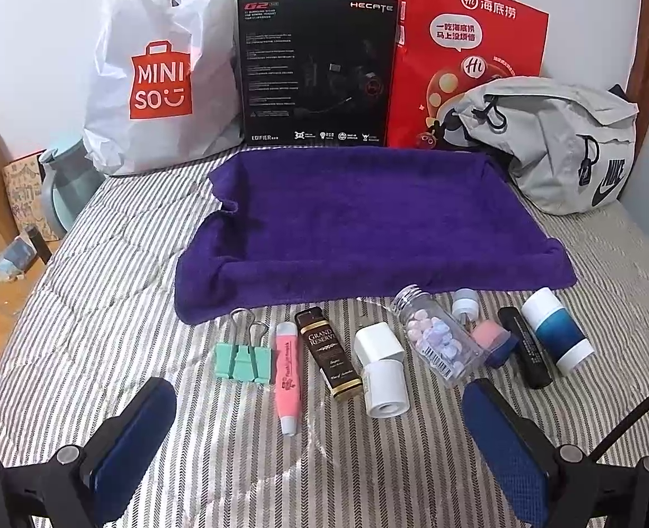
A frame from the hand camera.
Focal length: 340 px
Prompt: What's the distance from my viewpoint to the bed @ (270,509)? Tell me briefly.
Response: 16.6 cm from the camera.

Prompt: Report the depth value at the surface at (361,346). Tell me briefly.
Response: The depth is 23.2 cm.

Prompt: how far away is the surface at (181,347) from the camera in this shot
Tell me briefly.
Response: I'd estimate 25.0 cm.

Prompt: Farther one, the surface at (521,387) or the surface at (202,472)? Tell me briefly.
Response: Probably the surface at (521,387).

Prompt: So how far is the bed @ (270,509) from the surface at (181,347)? Tell me briefly.
Response: That's roughly 14.3 cm.

Prompt: Work out which of the surface at (99,41) and the surface at (75,102) is closer to the camera. Tell me briefly.
Response: Closer: the surface at (99,41)

Prompt: Can you tell how far the surface at (98,287) is from the camera? Tell me briefly.
Response: About 29.2 cm from the camera.

Prompt: How much is the distance from the surface at (98,287) to the surface at (521,387)? Tell me briefly.
Response: I get 39.9 cm.

